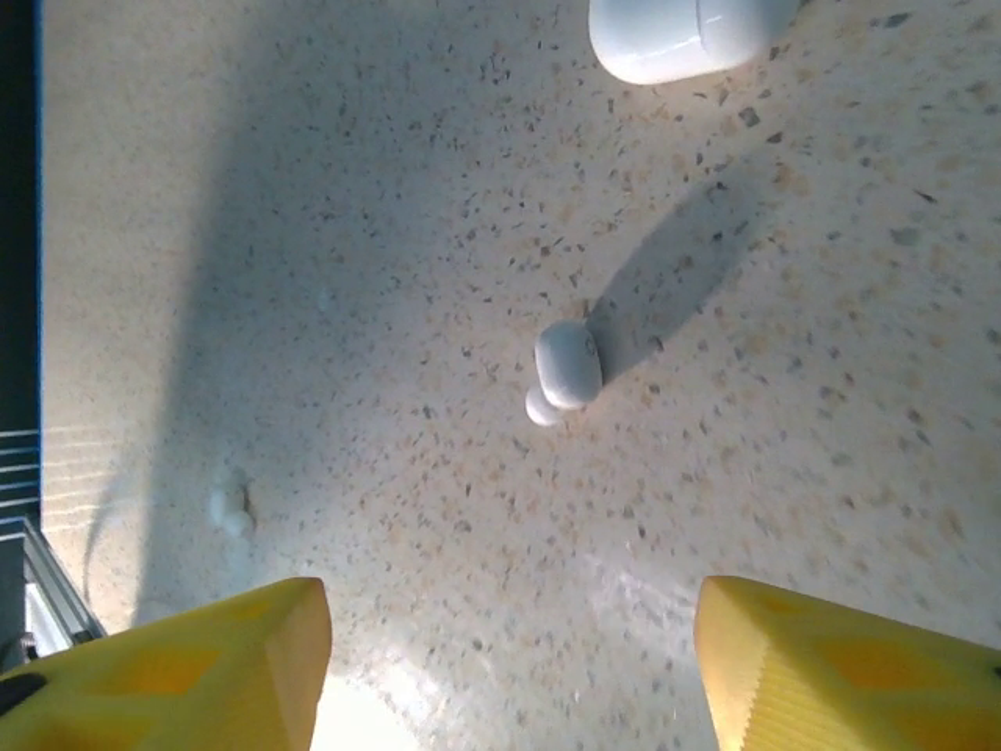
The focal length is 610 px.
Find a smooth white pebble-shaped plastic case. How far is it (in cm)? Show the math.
Position in the image: (645, 39)
Edges: (591, 42), (774, 42)
Size in pixels = 774 - 591 = 183 px
Physical size ~ 3.8 cm
Depth = focal length * physical size / size in pixels = 610 * 3.8 / 183 = 12.7 cm
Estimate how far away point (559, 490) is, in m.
0.165
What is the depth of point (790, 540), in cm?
12.6
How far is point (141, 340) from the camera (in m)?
0.377
